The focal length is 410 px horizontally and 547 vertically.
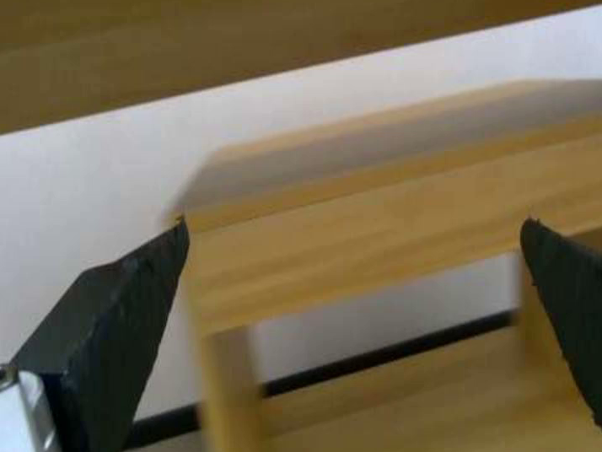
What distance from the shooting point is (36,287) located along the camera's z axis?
2.764 ft

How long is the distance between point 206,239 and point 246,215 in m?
0.04

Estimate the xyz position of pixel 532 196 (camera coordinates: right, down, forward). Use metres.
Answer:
(0.229, -0.022, 0.389)

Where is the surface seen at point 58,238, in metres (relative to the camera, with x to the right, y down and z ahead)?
(-0.475, 0.019, 0.824)

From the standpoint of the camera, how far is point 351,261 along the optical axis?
0.38m

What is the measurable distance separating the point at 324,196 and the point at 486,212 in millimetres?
162

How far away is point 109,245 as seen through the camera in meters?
0.84

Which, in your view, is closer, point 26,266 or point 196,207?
point 196,207

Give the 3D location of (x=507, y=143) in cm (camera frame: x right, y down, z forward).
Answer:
(19.7, -5.9, 37.7)

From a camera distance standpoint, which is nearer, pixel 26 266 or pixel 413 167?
pixel 413 167

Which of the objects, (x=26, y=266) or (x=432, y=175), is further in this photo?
(x=26, y=266)

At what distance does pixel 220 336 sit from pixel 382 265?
0.560 feet

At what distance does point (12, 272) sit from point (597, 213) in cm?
97.7

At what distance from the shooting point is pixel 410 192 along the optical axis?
37.5cm

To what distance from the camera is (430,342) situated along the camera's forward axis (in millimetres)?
982

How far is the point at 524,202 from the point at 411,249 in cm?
11.9

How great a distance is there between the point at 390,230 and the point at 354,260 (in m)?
0.04

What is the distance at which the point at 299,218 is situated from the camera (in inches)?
14.57

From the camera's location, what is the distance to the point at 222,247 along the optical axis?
36.9 centimetres

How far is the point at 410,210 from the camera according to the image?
379 millimetres

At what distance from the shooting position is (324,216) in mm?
372
